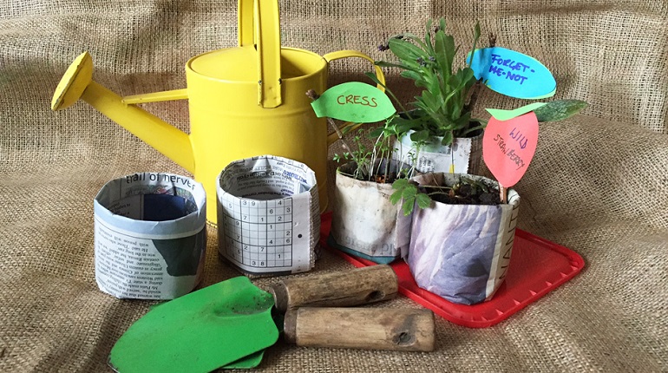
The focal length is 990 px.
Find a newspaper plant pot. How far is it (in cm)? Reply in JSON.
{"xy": [461, 244], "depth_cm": 67.2}
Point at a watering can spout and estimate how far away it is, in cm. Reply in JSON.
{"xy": [122, 113], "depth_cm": 76.8}
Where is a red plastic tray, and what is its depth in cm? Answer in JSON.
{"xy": [507, 299], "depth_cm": 70.8}
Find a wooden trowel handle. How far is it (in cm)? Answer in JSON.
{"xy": [362, 328], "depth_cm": 64.4}
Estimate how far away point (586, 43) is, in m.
0.936
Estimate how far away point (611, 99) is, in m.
0.931
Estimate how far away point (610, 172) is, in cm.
85.5
